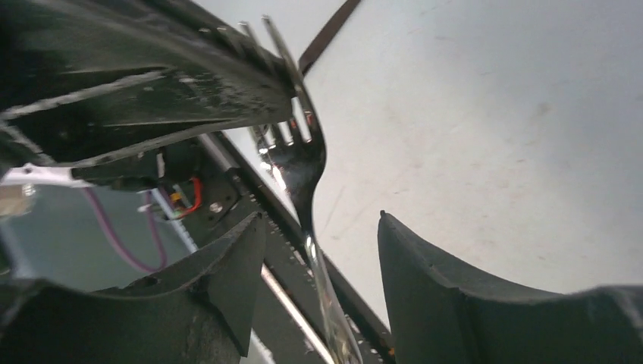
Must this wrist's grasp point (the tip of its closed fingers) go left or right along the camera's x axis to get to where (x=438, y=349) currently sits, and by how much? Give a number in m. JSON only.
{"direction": "right", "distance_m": 0.028}

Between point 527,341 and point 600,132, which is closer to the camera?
point 527,341

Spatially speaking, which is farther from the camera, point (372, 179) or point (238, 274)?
point (372, 179)

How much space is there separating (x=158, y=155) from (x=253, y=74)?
325mm

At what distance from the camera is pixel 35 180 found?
1.085 ft

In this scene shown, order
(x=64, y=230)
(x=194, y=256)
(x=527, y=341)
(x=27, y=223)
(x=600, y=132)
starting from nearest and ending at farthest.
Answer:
(x=527, y=341)
(x=194, y=256)
(x=600, y=132)
(x=64, y=230)
(x=27, y=223)

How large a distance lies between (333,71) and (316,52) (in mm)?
33

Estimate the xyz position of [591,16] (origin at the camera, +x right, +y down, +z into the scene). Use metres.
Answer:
(0.240, -0.149, 0.290)

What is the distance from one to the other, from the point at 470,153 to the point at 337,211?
0.157m

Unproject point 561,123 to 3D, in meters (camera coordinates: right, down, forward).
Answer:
(0.219, -0.054, 0.298)

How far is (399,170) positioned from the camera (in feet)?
1.170

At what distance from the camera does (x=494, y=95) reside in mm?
321

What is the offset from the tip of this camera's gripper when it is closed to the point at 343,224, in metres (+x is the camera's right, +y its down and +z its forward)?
(0.024, 0.033, 0.232)

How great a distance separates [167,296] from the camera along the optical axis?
61 millimetres

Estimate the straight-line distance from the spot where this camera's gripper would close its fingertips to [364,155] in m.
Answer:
0.233

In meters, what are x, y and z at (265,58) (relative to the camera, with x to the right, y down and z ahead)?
(-0.020, -0.041, 0.109)

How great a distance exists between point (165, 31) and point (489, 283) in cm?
10.7

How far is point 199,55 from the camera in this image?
93 millimetres

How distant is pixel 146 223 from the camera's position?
505mm

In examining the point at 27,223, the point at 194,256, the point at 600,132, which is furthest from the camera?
the point at 27,223

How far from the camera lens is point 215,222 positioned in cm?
44.9

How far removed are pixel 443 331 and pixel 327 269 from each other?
32.5cm

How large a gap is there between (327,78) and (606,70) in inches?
10.56

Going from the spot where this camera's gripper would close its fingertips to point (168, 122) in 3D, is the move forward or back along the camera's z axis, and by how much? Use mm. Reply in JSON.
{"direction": "back", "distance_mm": 40}

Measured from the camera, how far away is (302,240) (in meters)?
0.404

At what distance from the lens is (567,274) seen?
11.62 inches

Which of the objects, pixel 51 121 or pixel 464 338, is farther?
pixel 51 121
